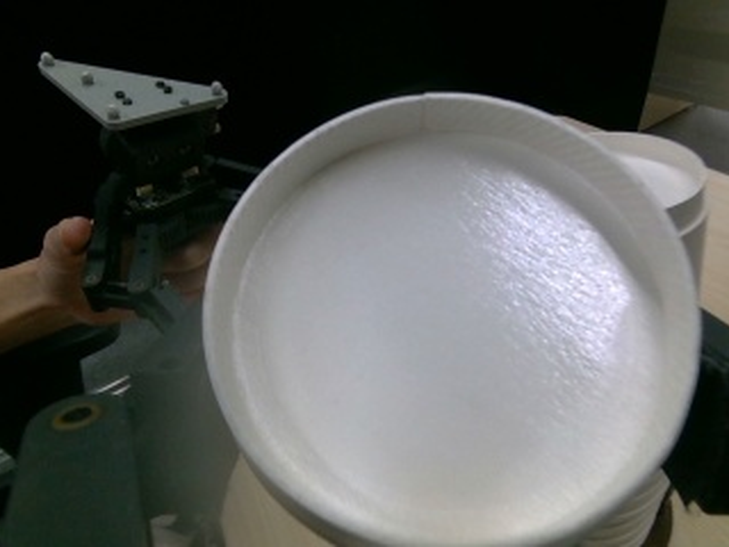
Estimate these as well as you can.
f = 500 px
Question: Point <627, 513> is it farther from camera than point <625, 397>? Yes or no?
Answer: Yes

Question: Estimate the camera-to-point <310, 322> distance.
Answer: 0.077 m

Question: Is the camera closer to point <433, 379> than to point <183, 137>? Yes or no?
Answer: Yes

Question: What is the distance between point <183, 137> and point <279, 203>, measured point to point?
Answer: 0.196 m

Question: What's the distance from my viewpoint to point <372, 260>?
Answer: 0.080 m

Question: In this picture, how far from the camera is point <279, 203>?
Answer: 0.085 m

